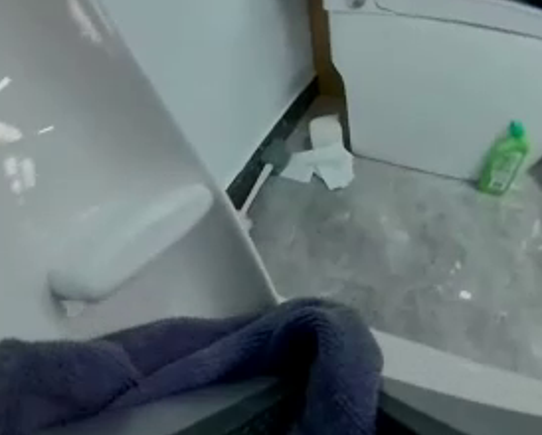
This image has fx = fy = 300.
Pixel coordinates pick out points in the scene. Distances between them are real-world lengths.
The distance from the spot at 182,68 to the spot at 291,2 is 52.9 cm.
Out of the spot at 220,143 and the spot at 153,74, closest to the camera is the spot at 153,74.
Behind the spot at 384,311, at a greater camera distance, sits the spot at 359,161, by 31.5 cm.
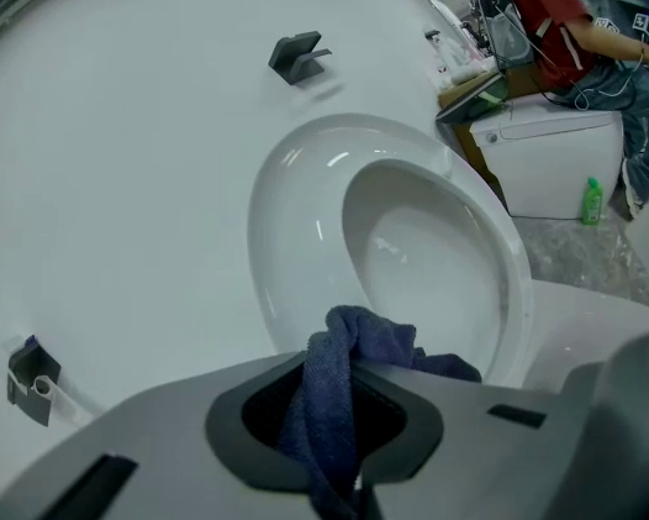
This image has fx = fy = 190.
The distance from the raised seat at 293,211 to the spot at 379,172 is 10.5 cm.
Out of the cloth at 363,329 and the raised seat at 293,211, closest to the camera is the cloth.
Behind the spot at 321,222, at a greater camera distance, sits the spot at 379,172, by 3.1 cm.
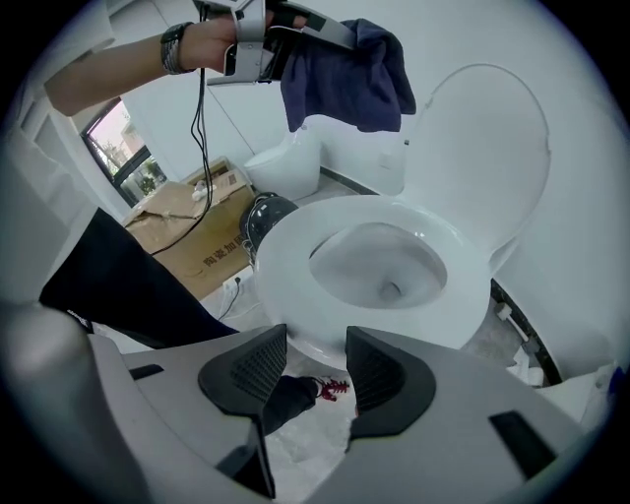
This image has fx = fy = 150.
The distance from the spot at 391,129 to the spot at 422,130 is 28.3 cm.
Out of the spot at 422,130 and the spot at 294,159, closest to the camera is the spot at 422,130.
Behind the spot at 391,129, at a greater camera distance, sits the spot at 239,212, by 50.8 cm.
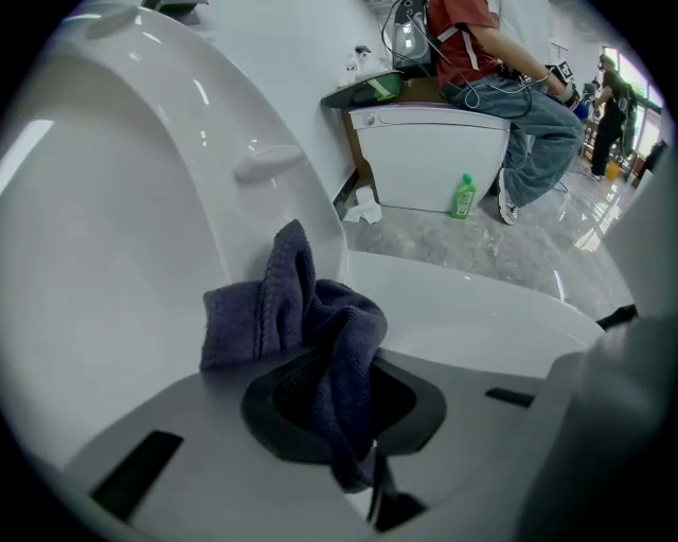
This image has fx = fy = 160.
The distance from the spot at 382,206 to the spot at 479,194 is 50.6 cm.
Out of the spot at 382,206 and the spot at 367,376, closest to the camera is the spot at 367,376.
